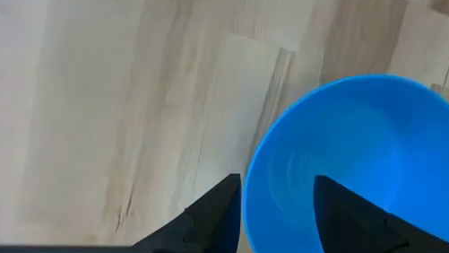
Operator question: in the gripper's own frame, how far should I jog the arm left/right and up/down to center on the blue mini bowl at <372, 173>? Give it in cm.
right 6.1, down 2.6
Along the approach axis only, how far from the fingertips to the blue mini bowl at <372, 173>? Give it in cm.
6.5
